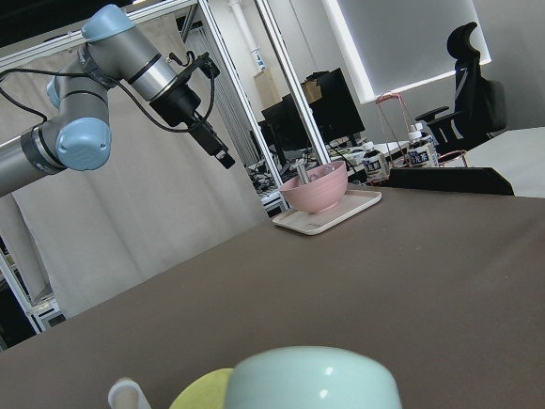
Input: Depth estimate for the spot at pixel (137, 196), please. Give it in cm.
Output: 184 cm
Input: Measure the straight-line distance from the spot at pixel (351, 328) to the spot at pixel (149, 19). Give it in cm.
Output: 170 cm
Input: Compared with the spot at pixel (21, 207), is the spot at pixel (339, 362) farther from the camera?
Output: No
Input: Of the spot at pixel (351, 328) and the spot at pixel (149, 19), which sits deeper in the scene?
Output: The spot at pixel (149, 19)
